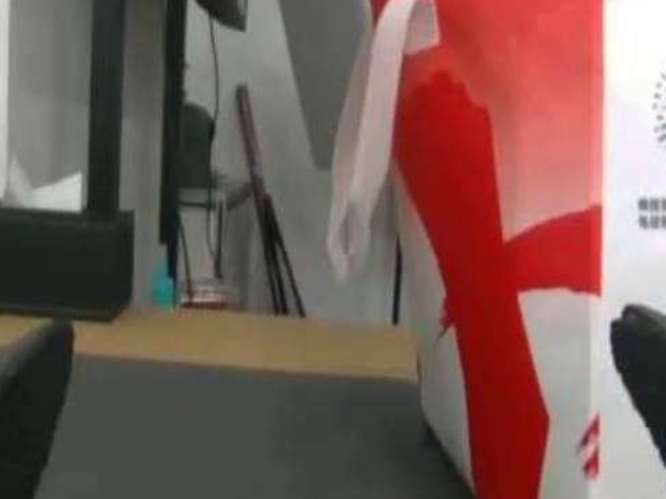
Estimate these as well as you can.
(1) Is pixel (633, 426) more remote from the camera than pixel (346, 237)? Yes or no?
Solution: no
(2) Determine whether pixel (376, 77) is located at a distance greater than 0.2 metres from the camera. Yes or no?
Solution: yes
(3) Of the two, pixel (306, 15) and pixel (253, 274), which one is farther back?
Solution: pixel (253, 274)
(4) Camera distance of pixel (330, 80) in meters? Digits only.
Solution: 1.94
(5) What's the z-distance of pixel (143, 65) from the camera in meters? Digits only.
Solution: 1.23
